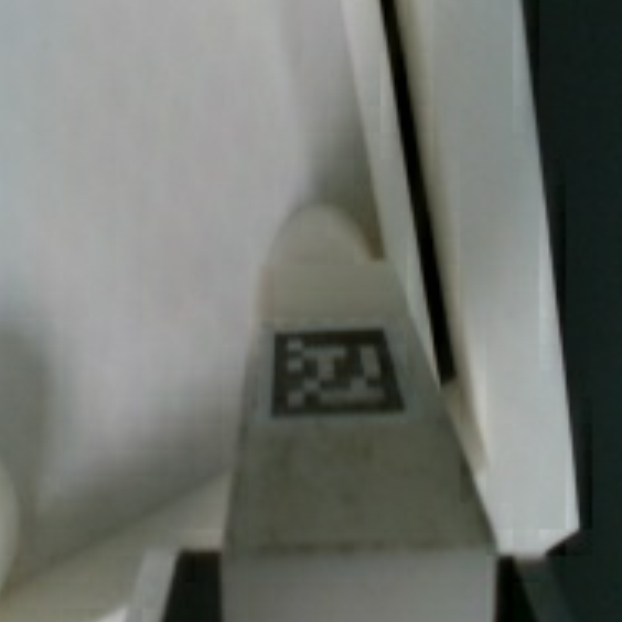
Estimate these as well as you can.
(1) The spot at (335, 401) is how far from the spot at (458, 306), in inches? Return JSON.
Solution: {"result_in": 2.2}
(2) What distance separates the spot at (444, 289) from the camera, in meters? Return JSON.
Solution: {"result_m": 0.127}
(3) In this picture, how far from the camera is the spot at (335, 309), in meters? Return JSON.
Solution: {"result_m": 0.098}
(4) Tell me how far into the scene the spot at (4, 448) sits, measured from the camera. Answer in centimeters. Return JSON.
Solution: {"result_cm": 15.5}
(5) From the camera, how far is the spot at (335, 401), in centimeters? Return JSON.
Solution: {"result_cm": 7.7}
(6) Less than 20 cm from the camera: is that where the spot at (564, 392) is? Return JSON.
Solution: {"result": true}
